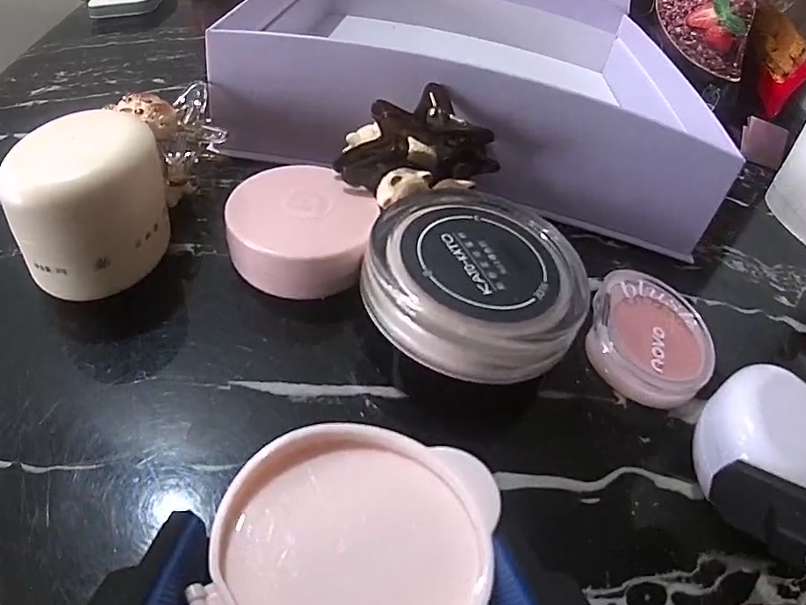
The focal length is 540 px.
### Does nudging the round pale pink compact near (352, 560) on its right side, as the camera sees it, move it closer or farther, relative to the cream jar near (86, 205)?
Closer.

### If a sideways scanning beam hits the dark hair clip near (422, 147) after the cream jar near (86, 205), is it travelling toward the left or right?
Right.

